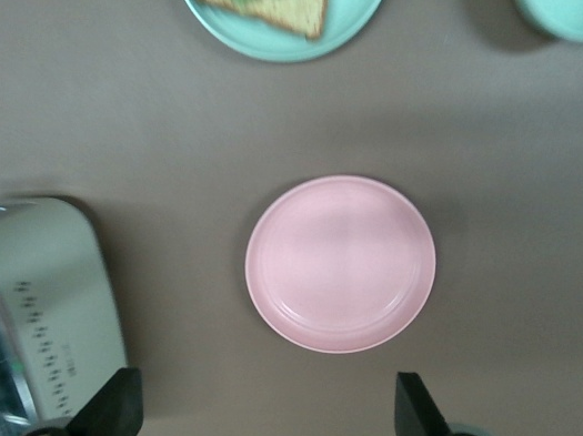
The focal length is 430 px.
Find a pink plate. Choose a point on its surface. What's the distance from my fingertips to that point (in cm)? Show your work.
Where the fingertips would meet: at (269, 395), depth ≈ 16.4 cm
Pink plate: at (341, 261), depth ≈ 46.8 cm
Forward = object depth − fingertip depth = 46.8 − 16.4 = 30.4 cm
Right of the fingertips ≈ 5.9 cm
Down from the fingertips ≈ -3.2 cm
Total distance = √(forward² + right² + down²) = √(30.4² + 5.9² + (-3.2)²) = 31.1 cm
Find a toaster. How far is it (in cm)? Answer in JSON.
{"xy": [30, 340], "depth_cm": 32.4}
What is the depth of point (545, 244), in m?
0.466
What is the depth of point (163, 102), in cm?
42.0
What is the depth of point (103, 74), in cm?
41.2
